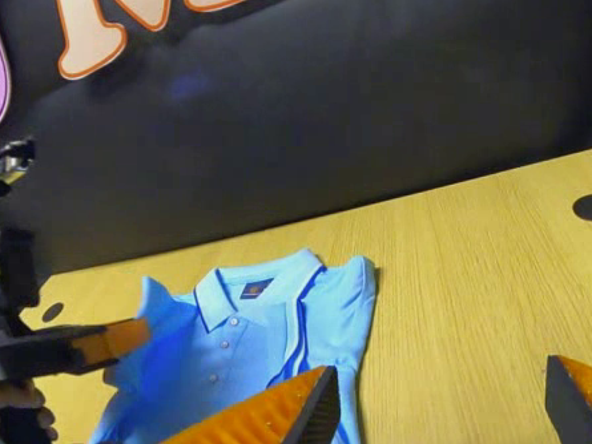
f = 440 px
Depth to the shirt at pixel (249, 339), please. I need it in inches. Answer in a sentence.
The shirt at pixel (249, 339) is at a depth of 16.6 in.
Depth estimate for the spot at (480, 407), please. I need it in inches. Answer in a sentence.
From the lens, the spot at (480, 407) is about 10.2 in away.
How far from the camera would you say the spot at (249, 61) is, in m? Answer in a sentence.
The spot at (249, 61) has a depth from the camera of 0.483 m.
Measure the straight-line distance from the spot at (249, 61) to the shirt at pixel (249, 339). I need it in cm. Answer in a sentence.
Measured point to point, the spot at (249, 61) and the shirt at pixel (249, 339) are 35.4 cm apart.
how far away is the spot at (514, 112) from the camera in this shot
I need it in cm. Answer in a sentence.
The spot at (514, 112) has a depth from the camera of 46.9 cm.
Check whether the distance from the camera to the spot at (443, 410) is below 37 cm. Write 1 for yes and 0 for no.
1
